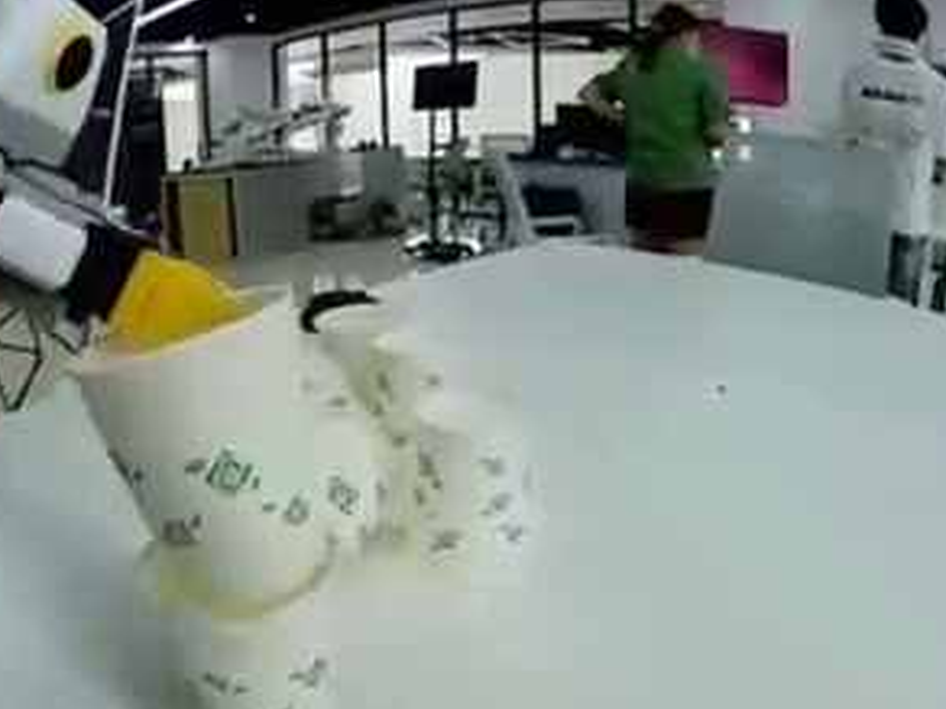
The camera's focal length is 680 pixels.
Edge to edge, the white paper cup at (471, 471) spans 0.061 m.
Measured end to end, the white paper cup at (471, 471) is approximately 0.096 m.
